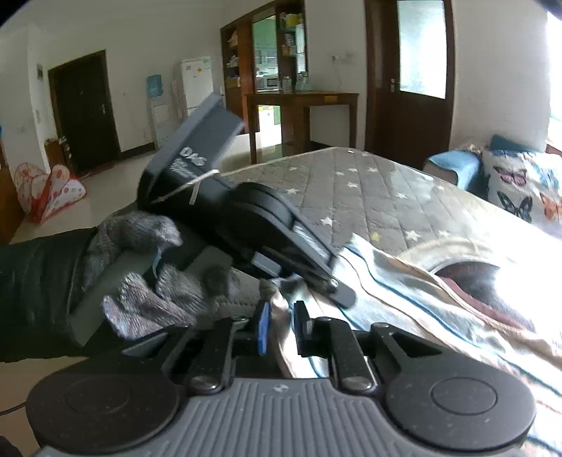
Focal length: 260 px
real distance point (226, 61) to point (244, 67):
0.44 m
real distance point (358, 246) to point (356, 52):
2.48 m
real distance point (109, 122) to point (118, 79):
0.73 m
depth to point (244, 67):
3.56 m
